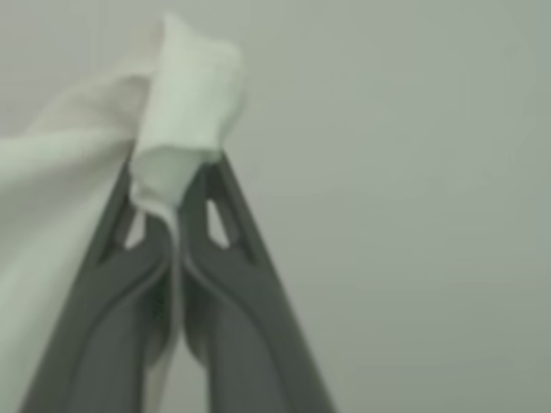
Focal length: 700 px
Q1. Which has the larger depth value, the point at (440, 395) or the point at (406, 51)? Reply in plain English.
A1. I think the point at (440, 395).

Q2. From where this photo was taken, how far away is the point at (485, 167) in meters? Reply in plain English.
A2. Looks like 0.310 meters.

Q3. Distance of the point at (526, 131) from the lens in meters? Reply in plain English.
A3. That's 0.305 meters.

